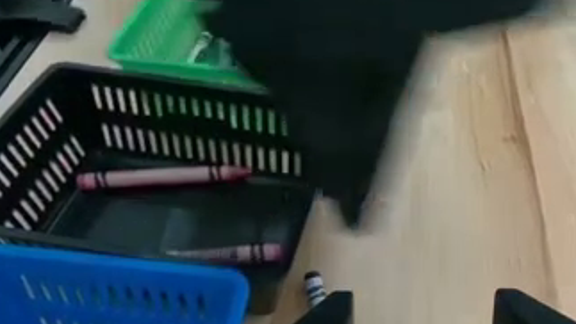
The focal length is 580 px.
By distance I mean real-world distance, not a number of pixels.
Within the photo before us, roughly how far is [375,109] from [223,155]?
0.185 metres

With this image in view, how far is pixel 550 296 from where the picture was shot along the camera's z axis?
0.869ft

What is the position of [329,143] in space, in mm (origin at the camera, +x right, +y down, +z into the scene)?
(12, -5, 161)

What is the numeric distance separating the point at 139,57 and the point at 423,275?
18.7 centimetres

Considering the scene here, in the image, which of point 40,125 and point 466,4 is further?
point 40,125

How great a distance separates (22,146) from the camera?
0.982 ft

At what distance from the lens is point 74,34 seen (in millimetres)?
444

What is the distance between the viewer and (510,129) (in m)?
0.353

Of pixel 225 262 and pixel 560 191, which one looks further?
pixel 560 191

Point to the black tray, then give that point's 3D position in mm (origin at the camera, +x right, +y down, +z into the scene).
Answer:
(150,175), at (-72, 8, 327)

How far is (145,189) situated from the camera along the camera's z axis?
0.331 meters

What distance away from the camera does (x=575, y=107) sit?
36.6cm

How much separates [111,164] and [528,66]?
0.934 ft

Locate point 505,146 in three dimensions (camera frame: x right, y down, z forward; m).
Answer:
(0.134, -0.010, 0.343)

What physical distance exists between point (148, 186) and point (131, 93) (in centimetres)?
5.0

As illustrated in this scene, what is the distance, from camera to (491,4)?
9.8 cm

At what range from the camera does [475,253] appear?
28.7 cm

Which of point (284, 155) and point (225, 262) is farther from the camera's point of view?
point (284, 155)
